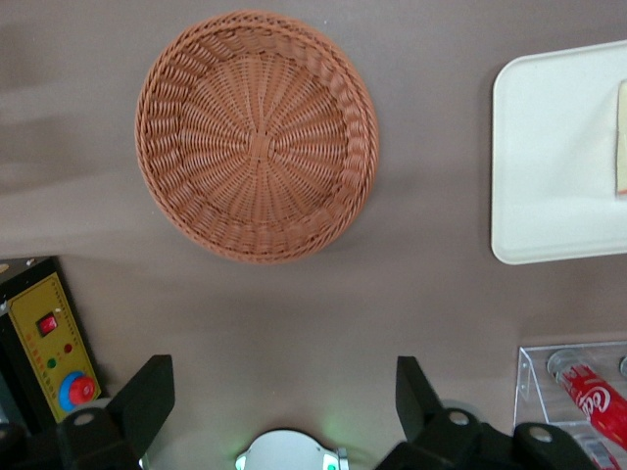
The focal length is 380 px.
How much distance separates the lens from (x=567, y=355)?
573mm

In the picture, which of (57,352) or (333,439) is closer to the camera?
(57,352)

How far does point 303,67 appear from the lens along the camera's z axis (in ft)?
1.478

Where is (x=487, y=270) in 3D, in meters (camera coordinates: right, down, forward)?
(0.246, 0.044, 0.544)

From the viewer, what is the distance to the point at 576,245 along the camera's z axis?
520 mm

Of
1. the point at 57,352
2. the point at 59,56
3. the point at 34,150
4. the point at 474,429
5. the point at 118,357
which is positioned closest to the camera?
the point at 474,429

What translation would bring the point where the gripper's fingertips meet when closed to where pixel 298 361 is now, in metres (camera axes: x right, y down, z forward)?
(-0.017, 0.146, 0.456)

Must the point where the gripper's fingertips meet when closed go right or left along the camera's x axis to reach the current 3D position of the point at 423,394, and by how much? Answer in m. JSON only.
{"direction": "right", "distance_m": 0.045}

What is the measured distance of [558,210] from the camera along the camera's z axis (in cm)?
50.5

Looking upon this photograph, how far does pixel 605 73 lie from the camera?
1.466 ft

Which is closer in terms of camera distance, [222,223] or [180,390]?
[222,223]

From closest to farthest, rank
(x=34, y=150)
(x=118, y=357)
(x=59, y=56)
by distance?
(x=59, y=56) < (x=34, y=150) < (x=118, y=357)

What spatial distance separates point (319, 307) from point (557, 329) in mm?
361

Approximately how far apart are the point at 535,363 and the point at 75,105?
76.4cm

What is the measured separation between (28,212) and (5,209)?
0.035 m

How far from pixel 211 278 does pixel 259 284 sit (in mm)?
74

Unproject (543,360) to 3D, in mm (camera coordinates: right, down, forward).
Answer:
(354, 188, 588)

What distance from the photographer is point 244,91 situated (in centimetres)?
46.7

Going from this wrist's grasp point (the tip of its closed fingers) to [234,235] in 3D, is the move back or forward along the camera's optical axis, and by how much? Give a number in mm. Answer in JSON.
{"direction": "forward", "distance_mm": 352}

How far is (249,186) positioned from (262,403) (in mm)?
385

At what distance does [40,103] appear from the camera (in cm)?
50.1

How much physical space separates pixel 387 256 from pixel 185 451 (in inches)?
21.08

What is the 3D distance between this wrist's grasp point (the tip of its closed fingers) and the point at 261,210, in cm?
37.3

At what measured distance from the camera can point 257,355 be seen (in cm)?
62.1

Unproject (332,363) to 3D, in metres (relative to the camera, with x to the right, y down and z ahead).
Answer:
(0.027, 0.201, 0.617)

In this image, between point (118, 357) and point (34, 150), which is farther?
point (118, 357)

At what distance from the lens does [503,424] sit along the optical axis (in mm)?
638
